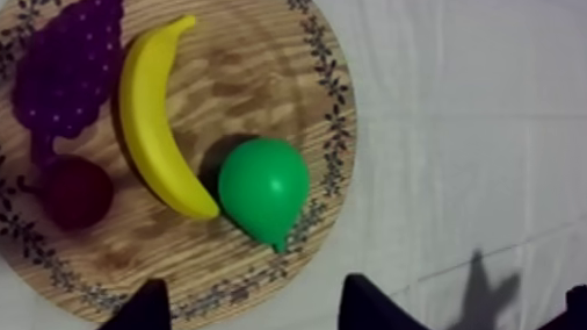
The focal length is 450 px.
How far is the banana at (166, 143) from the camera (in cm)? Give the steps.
Actual size: about 13.4 cm
Endpoints: (153, 29), (175, 210)
Size in the image = sqrt((175 - 153)^2 + (210 - 29)^2) = 182 px
Depth = focal length * actual size / size in the image = 450 * 13.4 / 182 = 33.1 cm
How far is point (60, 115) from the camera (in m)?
0.27
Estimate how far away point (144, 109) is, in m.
0.29
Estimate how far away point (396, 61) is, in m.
0.41
